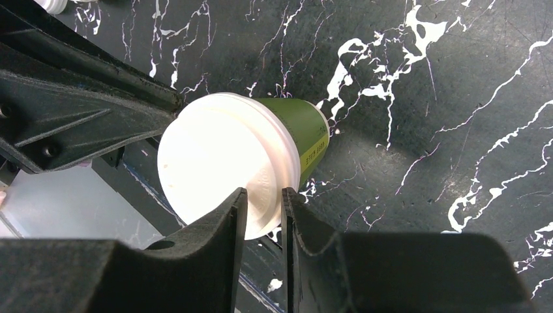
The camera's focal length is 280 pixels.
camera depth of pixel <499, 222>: 207 millimetres.
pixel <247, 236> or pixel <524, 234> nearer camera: Pixel <247, 236>.
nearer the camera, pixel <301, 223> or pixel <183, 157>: Pixel <301, 223>.
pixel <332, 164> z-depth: 255 millimetres.
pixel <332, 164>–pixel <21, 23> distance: 223 millimetres.
